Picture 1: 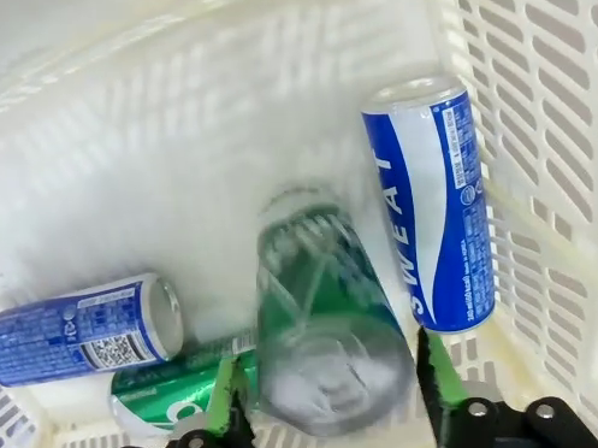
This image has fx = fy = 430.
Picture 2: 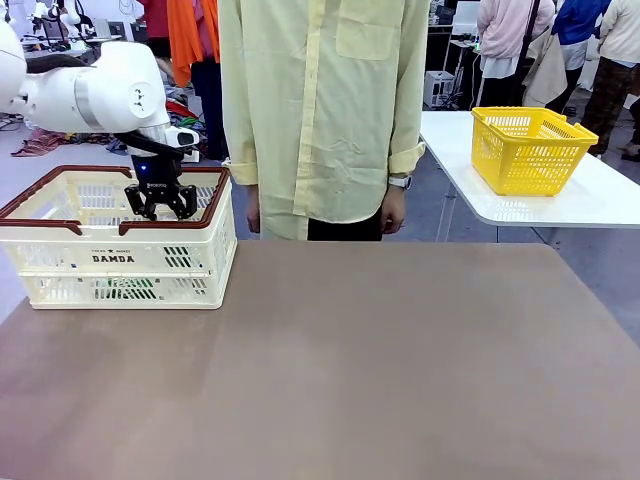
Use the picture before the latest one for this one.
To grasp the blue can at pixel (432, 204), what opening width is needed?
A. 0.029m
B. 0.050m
B
